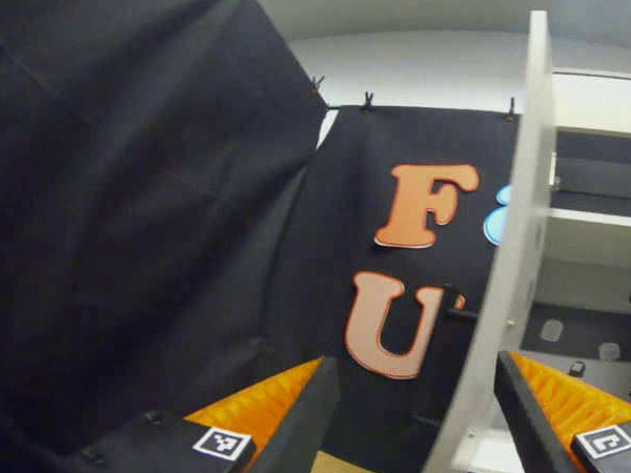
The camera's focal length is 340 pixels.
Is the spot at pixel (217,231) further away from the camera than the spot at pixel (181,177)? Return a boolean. True
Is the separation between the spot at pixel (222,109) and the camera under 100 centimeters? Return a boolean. True
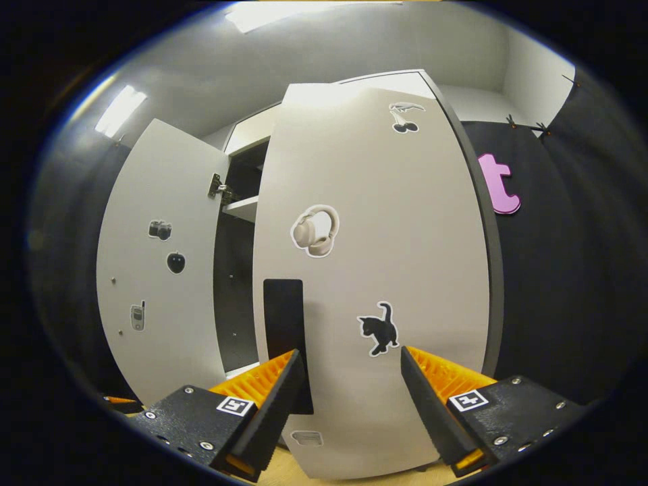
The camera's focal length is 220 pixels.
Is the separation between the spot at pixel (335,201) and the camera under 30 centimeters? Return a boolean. True
